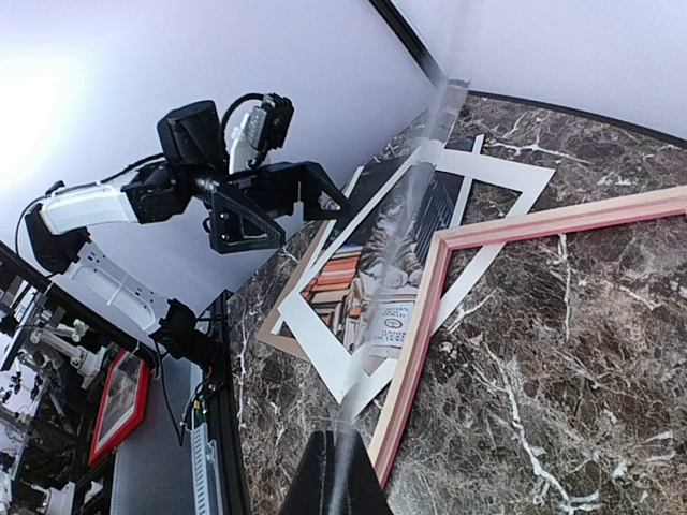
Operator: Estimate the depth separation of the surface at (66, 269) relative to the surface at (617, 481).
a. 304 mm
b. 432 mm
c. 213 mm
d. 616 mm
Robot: a
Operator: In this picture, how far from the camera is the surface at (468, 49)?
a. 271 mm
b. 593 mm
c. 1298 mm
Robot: b
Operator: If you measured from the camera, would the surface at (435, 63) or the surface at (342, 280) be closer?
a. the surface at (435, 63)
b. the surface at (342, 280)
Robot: b
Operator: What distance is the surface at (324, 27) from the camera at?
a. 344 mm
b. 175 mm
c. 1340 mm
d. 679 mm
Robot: d
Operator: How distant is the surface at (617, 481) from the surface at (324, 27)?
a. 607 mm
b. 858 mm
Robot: b
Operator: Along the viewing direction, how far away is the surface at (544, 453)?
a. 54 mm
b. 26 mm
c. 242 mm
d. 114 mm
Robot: c
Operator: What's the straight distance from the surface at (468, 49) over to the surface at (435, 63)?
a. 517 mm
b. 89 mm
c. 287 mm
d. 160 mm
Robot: d
